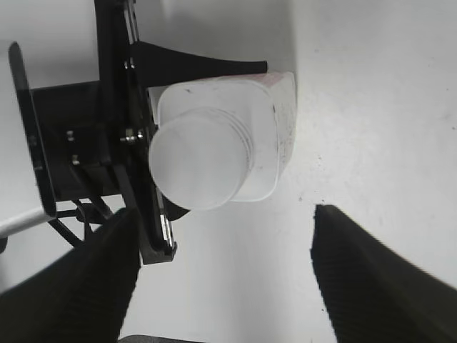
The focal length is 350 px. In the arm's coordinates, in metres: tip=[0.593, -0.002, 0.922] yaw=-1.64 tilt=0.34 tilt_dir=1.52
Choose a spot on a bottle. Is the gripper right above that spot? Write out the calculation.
Bottle: pixel (268, 136)
Where the gripper would land: (259, 171)
Error right in the image ≈ 0.002 m
Error up in the image ≈ 0.015 m
Image right, in the arm's axes = (cos(yaw), sin(yaw)) = (cos(-1.64), sin(-1.64)) = (-0.069, -0.998)
Image up, in the arm's axes = (-sin(yaw), cos(yaw)) = (0.998, -0.069)
Move = error right * image right + error up * image up = 0.002 * (-0.069, -0.998) + 0.015 * (0.998, -0.069) = (0.015, -0.003) m
New position = tip + move = (0.593, -0.002) + (0.015, -0.003) = (0.608, -0.005) m
Distance to move = sqrt(0.015^2 + (-0.003)^2) = 0.015 m
Lined up (within 0.02 m)? 0.015 < 0.02, so yes
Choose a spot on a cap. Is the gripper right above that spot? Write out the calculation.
Cap: pixel (198, 158)
Where the gripper would land: (259, 171)
Error right in the image ≈ -0.021 m
Error up in the image ≈ 0.014 m
Image right, in the arm's axes = (cos(yaw), sin(yaw)) = (cos(-1.64), sin(-1.64)) = (-0.069, -0.998)
Image up, in the arm's axes = (-sin(yaw), cos(yaw)) = (0.998, -0.069)
Move = error right * image right + error up * image up = -0.021 * (-0.069, -0.998) + 0.014 * (0.998, -0.069) = (0.015, 0.020) m
New position = tip + move = (0.593, -0.002) + (0.015, 0.020) = (0.608, 0.018) m
Distance to move = sqrt(0.015^2 + 0.020^2) = 0.025 m
Lined up (within 0.02 m)? 0.025 >= 0.02, so no
